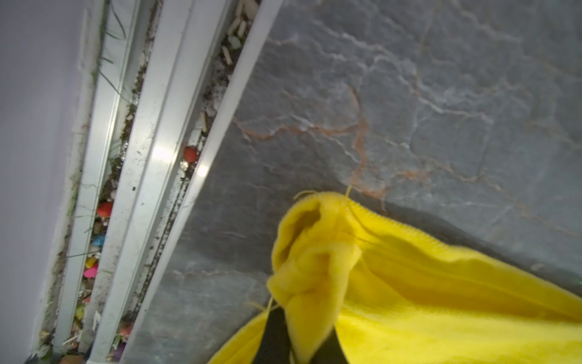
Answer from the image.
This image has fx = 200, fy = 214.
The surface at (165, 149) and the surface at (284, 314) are 76 mm apart.
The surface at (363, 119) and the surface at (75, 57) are 127 mm apart.
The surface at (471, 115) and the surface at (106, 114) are 163 mm apart.
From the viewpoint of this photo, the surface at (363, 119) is 67 mm away.
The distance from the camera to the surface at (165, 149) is 85 mm.
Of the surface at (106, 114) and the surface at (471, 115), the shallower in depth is the surface at (471, 115).
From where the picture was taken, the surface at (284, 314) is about 73 mm away.
